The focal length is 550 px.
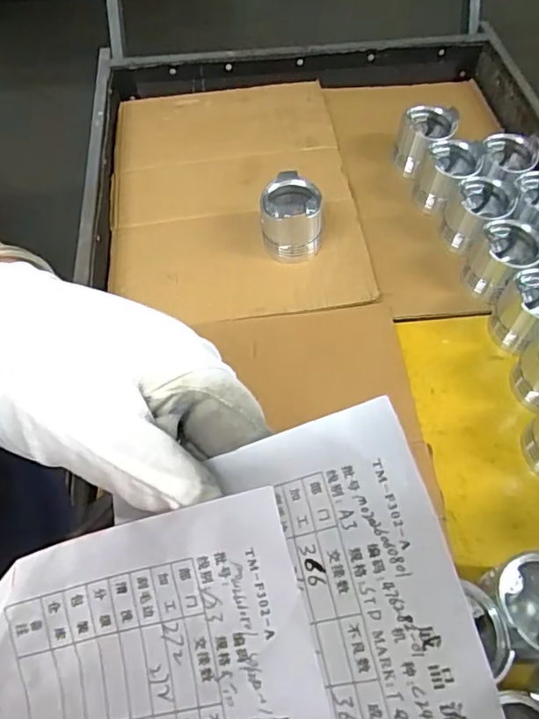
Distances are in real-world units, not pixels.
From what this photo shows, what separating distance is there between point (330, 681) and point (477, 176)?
77.2 centimetres

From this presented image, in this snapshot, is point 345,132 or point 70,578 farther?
point 345,132

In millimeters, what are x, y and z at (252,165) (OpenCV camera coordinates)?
(-28, -323, 896)

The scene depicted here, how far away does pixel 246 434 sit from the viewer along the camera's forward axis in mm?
176

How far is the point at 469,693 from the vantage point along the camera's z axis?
139 millimetres

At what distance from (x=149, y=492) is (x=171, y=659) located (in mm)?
47

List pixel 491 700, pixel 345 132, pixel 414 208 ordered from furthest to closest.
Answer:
pixel 345 132 > pixel 414 208 > pixel 491 700

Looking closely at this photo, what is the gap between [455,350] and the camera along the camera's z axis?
725mm

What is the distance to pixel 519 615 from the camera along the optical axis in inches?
21.58

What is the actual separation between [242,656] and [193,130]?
0.929 meters

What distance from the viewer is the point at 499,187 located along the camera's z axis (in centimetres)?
77.2

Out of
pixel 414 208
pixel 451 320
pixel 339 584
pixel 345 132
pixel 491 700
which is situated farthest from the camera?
pixel 345 132

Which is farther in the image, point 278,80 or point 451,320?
point 278,80

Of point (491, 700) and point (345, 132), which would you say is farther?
point (345, 132)

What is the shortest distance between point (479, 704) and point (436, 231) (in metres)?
0.769

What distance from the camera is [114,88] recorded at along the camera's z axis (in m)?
0.984

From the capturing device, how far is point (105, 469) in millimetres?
160

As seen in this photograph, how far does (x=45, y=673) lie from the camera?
16.8 centimetres

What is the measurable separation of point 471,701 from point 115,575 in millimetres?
101

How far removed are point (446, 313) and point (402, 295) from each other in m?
0.064

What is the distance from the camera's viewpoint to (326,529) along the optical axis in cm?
16.1

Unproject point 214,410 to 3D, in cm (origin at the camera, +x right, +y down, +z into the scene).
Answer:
(-1.7, 1.6, 17.5)

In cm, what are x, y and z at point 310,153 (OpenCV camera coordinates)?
(6.9, -34.4, 89.9)
